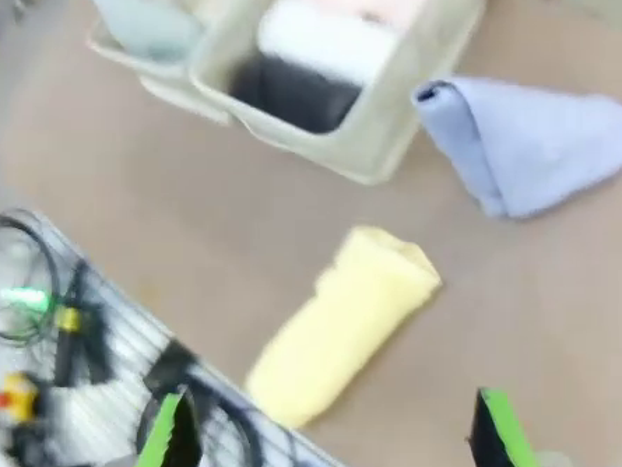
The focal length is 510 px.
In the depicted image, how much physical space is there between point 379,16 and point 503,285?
313 mm

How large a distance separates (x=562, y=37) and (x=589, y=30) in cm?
3.3

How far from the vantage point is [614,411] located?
40.9 centimetres

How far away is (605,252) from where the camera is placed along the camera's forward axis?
441 mm

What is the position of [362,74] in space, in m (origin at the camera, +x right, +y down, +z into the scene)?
(0.050, -0.158, 0.490)

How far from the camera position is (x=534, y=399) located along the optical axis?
1.492 feet

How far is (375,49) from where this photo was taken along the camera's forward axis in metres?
0.488

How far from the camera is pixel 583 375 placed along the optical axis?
43.3cm

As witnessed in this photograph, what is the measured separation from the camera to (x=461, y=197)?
1.745ft

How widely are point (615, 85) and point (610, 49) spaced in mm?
46

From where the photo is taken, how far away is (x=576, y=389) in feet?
1.424

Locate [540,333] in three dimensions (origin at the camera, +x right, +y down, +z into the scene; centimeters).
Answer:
(22.8, 9.8, 46.5)

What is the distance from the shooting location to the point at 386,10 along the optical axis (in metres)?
0.507

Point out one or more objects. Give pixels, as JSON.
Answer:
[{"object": "yellow roll", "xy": [343, 320]}]
